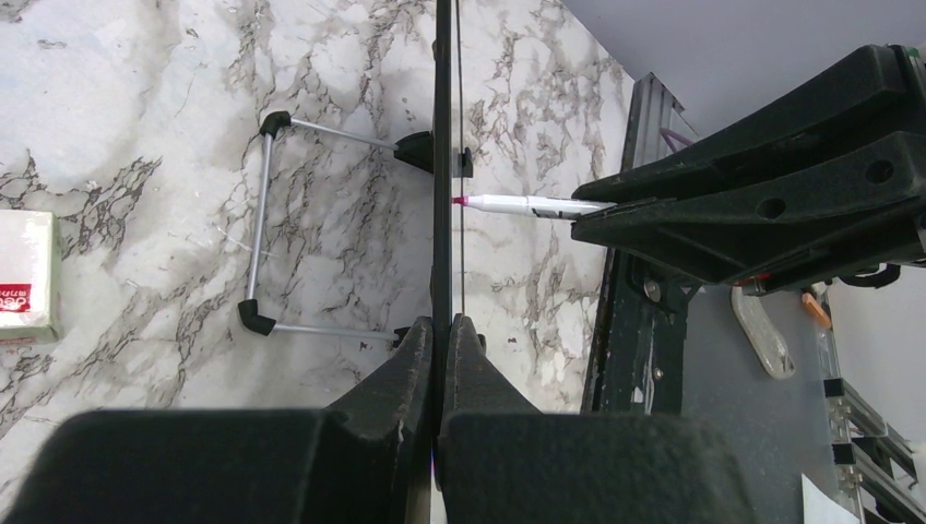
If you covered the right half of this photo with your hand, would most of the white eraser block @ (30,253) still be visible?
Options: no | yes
yes
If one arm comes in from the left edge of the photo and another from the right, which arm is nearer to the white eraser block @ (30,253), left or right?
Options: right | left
left
